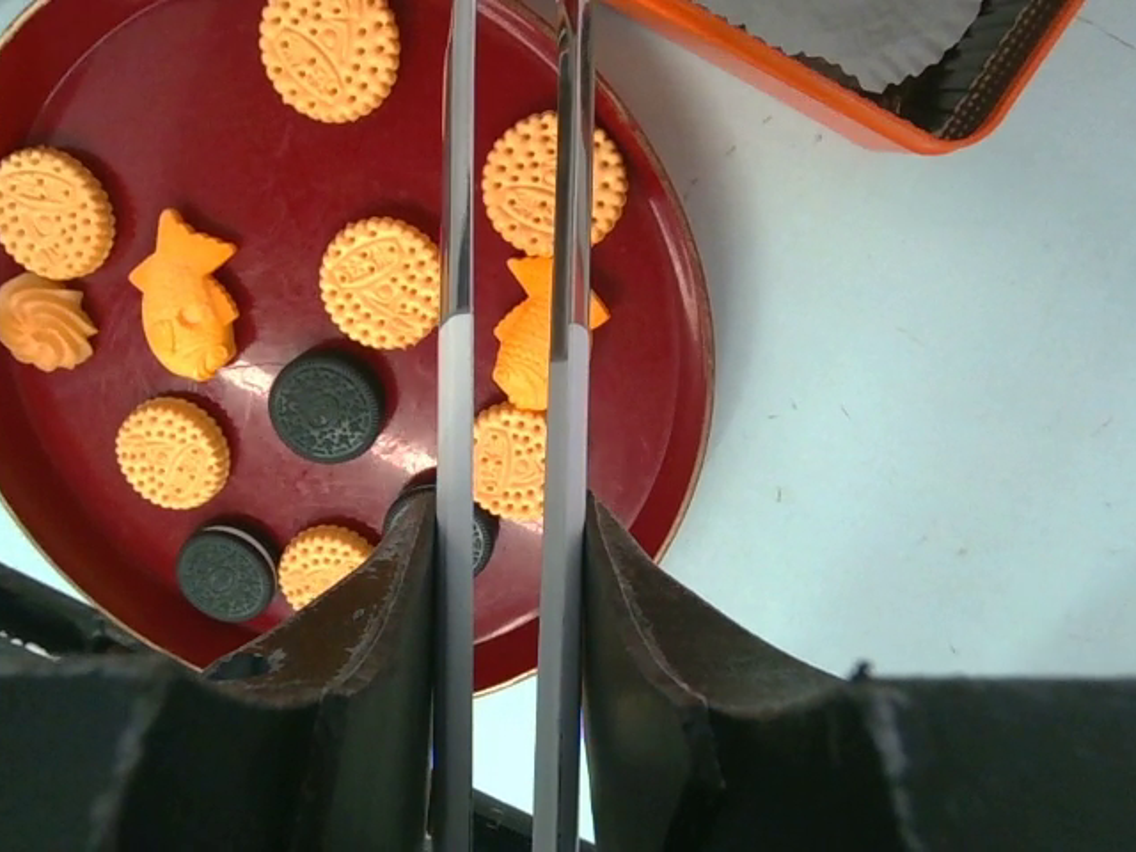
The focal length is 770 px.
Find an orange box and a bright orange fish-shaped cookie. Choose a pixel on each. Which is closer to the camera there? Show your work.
Orange box: at (725, 52), depth ≈ 21.0 cm
Bright orange fish-shaped cookie: at (190, 315), depth ≈ 28.8 cm
Depths: 21.0 < 28.8
Closer: orange box
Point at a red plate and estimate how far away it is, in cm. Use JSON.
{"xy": [123, 80], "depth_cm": 27.2}
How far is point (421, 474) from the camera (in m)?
0.314
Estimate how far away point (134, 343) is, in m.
0.311
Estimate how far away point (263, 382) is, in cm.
30.9
